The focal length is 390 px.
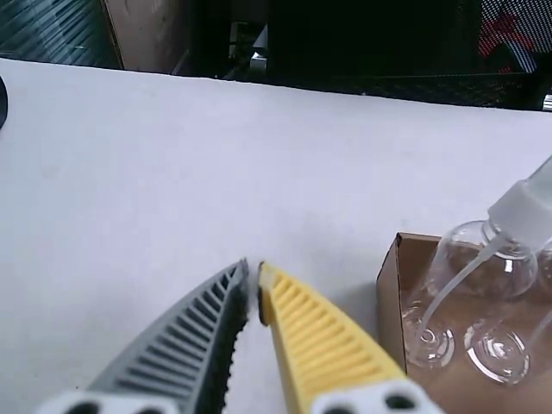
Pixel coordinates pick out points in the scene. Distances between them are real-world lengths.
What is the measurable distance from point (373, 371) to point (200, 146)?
27.7cm

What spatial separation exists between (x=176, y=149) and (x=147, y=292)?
13.0cm

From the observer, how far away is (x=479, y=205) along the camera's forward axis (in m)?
0.325

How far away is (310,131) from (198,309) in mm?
278

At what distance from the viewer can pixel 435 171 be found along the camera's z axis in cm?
34.5

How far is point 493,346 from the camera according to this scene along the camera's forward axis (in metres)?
0.237

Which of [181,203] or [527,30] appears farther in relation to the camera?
[527,30]

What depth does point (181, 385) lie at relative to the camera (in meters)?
0.083

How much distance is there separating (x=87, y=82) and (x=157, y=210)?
0.168m

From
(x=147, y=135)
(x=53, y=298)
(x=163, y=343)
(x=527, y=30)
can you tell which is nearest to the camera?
(x=163, y=343)

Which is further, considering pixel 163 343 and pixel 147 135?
pixel 147 135

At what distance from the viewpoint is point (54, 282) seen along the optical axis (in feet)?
0.818

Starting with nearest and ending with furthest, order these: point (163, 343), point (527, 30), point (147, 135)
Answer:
point (163, 343) < point (147, 135) < point (527, 30)

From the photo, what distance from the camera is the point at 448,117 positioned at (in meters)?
0.392

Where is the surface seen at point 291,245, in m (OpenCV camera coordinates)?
(0.017, 0.031, 0.283)

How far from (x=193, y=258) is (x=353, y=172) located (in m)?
0.154

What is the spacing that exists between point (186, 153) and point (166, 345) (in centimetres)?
25.1

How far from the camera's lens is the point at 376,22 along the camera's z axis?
0.547 meters

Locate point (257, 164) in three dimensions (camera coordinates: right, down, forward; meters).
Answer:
(-0.009, -0.032, 0.330)

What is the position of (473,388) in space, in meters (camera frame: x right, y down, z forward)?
(0.118, 0.106, 0.225)

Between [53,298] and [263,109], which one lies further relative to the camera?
[263,109]

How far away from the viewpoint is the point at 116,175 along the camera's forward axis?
30.7 cm

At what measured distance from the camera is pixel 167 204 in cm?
29.5
